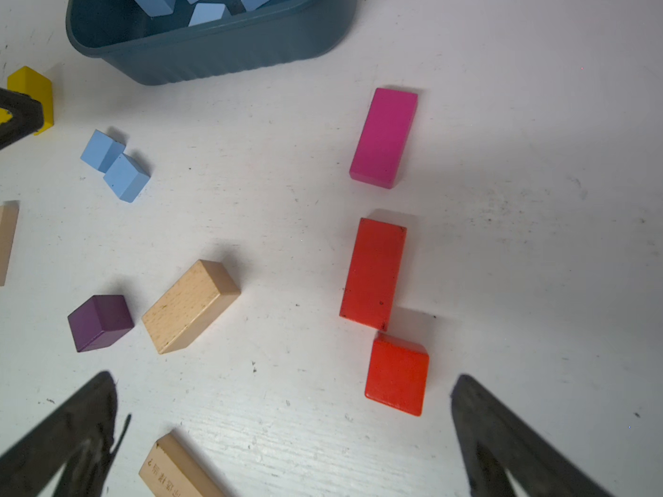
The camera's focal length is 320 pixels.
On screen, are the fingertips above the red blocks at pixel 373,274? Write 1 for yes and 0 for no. 0
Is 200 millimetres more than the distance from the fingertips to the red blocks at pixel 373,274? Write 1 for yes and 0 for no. 1
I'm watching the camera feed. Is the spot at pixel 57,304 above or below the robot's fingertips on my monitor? above
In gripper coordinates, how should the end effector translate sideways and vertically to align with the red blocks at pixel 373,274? 54 millimetres right and 32 millimetres down
